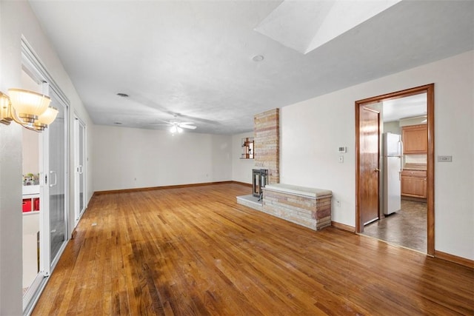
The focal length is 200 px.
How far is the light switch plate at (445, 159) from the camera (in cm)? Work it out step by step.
Edge pixels: (437, 159), (452, 159)
Physical size ≈ 19.5 cm
Apparent size = 452 − 437 = 15 px
Distance = focal length × physical size ÷ apparent size = 200 × 19.5 ÷ 15 = 260.0 cm
